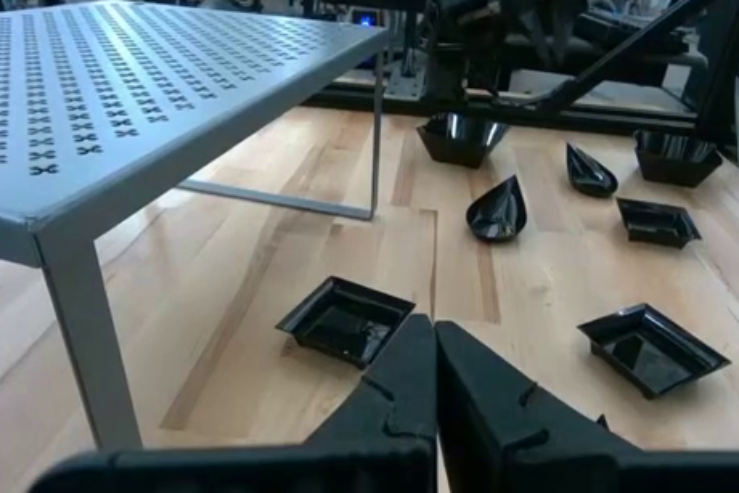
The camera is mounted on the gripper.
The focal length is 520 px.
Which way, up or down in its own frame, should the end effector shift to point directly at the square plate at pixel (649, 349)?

Down

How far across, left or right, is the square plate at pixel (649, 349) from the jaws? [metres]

Right: 0.149 metres

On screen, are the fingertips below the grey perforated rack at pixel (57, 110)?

Yes

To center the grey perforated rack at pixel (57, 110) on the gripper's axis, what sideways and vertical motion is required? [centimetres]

Left: 12.9 centimetres, up: 4.0 centimetres

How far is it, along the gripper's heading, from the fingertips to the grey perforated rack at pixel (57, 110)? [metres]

Approx. 0.092 metres

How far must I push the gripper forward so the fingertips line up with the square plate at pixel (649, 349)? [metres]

Approx. 0.184 metres

